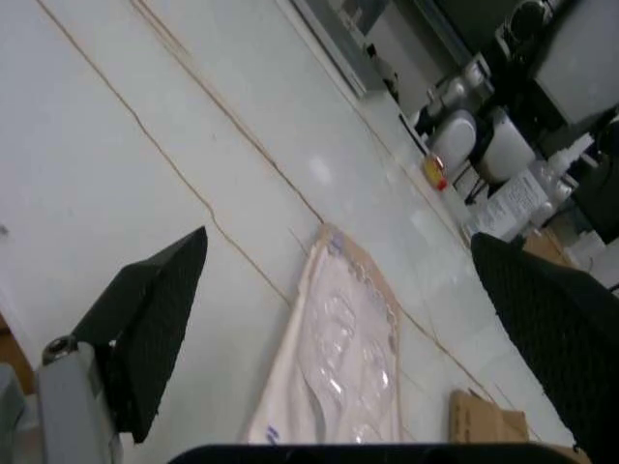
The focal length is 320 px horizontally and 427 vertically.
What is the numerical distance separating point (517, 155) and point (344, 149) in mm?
604

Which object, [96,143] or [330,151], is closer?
[96,143]

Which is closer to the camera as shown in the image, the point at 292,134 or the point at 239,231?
the point at 239,231

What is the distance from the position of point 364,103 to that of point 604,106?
57.3cm

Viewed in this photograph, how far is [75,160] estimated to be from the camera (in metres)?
0.174

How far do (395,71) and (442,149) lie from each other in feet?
5.277

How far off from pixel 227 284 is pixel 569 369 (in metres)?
0.169

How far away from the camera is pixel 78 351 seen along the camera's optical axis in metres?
0.067

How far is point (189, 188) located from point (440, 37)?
2.147m

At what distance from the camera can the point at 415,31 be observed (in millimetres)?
2103

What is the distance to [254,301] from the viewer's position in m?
0.209

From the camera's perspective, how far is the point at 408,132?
2.283ft

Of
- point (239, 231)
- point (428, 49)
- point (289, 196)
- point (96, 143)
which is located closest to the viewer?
point (96, 143)

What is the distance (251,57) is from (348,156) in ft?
0.502

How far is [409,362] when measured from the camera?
0.959 ft

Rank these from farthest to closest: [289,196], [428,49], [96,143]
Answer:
[428,49]
[289,196]
[96,143]

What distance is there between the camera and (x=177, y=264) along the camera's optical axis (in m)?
0.098

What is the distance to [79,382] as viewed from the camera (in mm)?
60

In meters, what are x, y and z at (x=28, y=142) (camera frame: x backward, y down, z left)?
(-0.162, -0.036, 0.145)

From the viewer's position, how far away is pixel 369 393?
0.236 metres

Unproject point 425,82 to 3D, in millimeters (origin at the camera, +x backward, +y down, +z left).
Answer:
(-2151, -779, -817)

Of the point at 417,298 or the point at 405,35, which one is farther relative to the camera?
the point at 405,35

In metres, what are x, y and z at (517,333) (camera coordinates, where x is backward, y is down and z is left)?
(-0.099, 0.024, -0.067)
